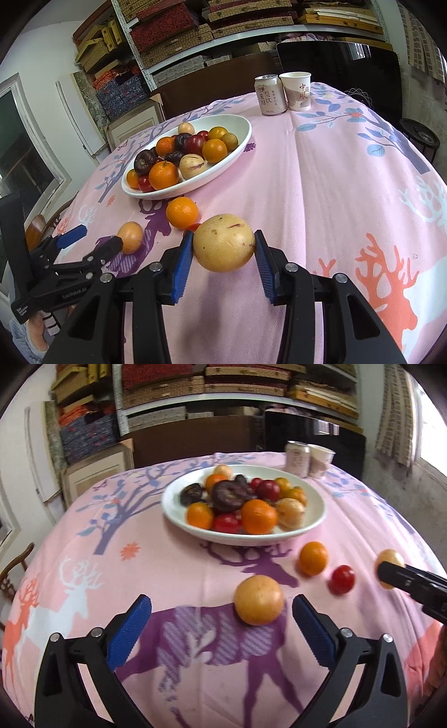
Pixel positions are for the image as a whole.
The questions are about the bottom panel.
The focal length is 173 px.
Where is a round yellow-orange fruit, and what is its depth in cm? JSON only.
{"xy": [259, 600], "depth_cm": 12.5}
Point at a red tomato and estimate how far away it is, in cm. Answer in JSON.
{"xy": [342, 579], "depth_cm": 14.1}
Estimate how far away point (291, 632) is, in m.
0.130
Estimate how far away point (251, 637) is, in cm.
13.1
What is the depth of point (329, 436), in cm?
85.8
